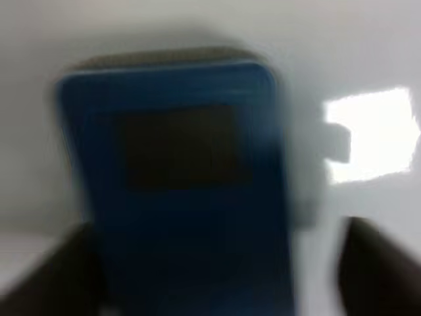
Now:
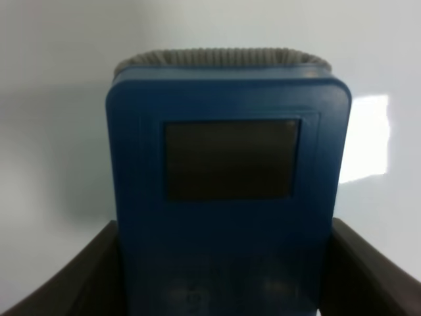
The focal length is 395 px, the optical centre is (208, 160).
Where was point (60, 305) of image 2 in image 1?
on the gripper
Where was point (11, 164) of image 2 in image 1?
out of view
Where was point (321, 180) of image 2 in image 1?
moved
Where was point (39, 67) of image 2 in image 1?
out of view
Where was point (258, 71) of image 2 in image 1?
moved
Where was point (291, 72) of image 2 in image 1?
moved
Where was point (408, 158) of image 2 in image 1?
out of view
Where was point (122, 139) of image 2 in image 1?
moved
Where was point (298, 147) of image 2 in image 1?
moved
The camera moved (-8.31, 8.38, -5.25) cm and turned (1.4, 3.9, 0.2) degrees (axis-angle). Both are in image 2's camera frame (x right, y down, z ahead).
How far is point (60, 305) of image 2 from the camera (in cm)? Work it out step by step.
In image 1: it moves with the camera, so can't triangulate
Depth by eye ≈ 7.7 cm
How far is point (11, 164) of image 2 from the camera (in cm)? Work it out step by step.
In image 1: out of view, so can't triangulate
Depth by eye ≈ 19.0 cm
